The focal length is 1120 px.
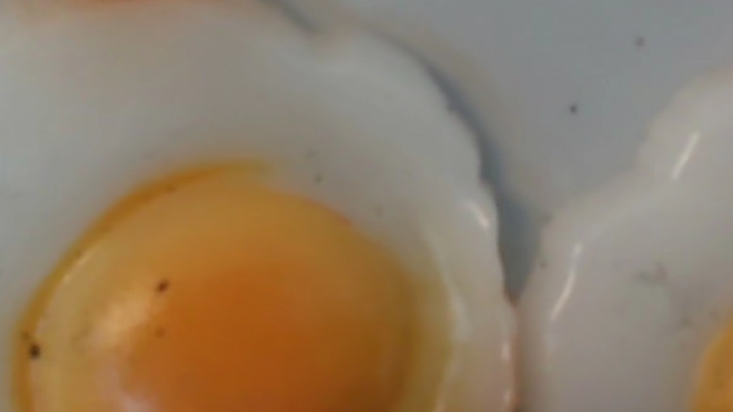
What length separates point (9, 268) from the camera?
0.341 feet

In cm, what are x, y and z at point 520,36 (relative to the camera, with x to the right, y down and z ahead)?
(1.5, -1.7, 11.7)

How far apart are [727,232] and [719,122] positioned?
0.01m

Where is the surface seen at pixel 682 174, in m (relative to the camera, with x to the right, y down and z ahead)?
(0.031, -0.003, 0.116)

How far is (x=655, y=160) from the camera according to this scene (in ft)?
0.38

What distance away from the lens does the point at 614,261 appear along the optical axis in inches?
4.61

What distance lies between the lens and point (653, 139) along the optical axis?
0.12 metres

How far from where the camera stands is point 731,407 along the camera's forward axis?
11.8 centimetres

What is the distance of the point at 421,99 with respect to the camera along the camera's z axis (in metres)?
0.11

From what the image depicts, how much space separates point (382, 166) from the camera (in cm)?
11.0

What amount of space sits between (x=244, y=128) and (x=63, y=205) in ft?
0.06

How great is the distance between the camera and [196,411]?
0.342 ft

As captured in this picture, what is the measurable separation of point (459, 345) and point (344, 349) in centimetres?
1.4

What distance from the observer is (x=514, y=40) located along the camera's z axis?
0.12 meters

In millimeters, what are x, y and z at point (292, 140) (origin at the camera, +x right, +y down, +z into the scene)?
(-7, -6, 108)
